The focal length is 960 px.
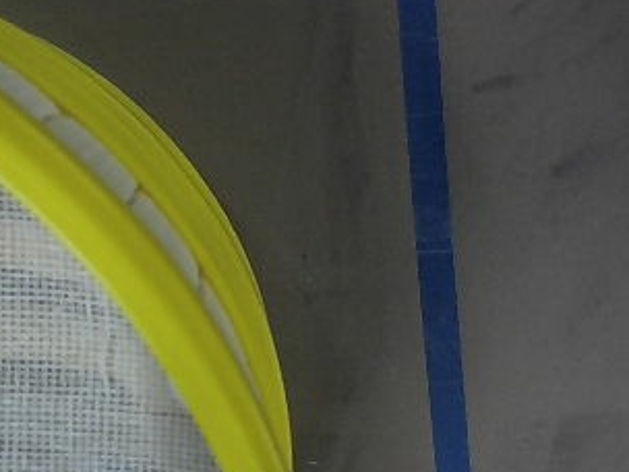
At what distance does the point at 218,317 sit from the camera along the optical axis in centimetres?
13.9

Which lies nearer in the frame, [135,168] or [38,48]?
[135,168]

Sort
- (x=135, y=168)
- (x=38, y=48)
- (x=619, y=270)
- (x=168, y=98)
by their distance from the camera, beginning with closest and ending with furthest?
(x=135, y=168) → (x=38, y=48) → (x=168, y=98) → (x=619, y=270)

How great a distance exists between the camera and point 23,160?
0.121 m

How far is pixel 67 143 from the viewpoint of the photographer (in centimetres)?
12.9

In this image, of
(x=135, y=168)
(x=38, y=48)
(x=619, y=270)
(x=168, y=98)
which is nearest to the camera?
(x=135, y=168)

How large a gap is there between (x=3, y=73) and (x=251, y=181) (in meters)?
0.127

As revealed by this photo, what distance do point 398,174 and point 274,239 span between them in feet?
0.123

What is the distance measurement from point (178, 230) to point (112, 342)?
0.030 metres

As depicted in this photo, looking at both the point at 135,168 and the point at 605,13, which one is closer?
the point at 135,168

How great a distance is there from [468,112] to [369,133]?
0.027 m

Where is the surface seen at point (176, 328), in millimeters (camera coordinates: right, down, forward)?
(-18, 12, 126)

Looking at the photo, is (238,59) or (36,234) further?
(238,59)

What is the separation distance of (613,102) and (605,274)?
4.7 cm

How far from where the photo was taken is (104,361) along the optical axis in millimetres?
160

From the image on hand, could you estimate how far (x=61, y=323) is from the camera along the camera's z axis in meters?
0.159

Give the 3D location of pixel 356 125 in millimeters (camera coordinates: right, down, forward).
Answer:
(11, -29, 258)

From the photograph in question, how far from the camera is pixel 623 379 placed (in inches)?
10.90

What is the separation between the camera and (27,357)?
0.161 meters

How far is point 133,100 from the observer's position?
24.9 cm

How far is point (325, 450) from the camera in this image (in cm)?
26.7

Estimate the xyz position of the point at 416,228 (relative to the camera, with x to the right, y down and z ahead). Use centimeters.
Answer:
(2.8, -0.2, 26.4)

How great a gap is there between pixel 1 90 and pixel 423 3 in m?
0.154
